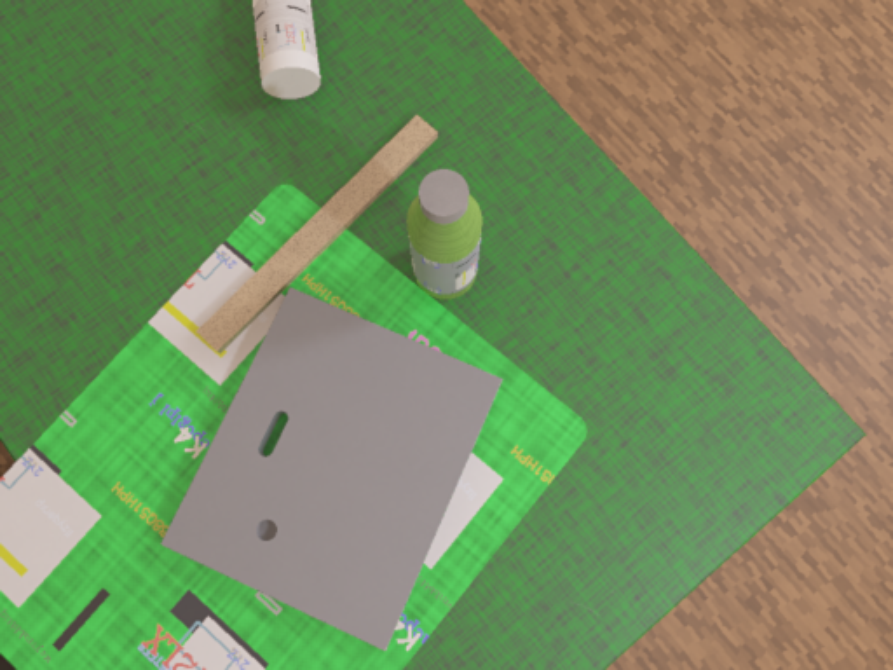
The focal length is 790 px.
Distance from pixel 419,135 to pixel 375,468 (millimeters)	267
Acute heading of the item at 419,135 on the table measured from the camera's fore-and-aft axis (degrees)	44
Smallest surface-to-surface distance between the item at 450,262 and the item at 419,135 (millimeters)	56
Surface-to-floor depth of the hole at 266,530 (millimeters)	8
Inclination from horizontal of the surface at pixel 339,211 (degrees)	1
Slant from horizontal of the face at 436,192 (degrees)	0
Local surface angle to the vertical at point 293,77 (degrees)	0
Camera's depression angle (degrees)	77
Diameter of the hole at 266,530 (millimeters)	15
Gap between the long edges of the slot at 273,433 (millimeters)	11
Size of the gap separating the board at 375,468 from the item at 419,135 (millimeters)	7
